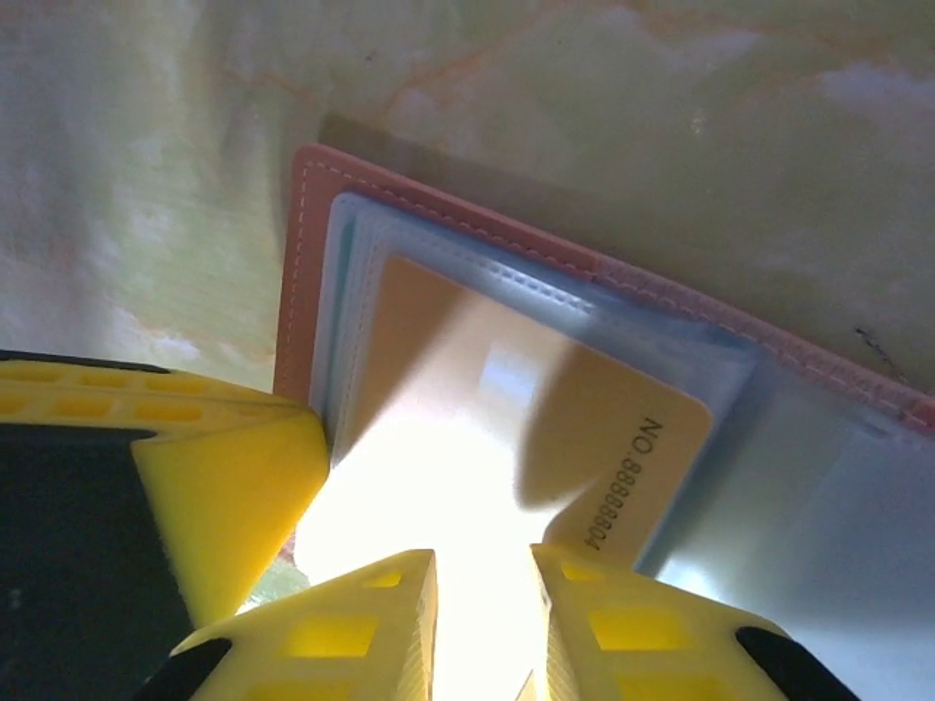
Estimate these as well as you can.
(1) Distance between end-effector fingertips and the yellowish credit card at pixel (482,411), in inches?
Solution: Approximately 1.0in.
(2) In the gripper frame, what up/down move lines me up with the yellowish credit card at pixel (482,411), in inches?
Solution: 0.9in up.
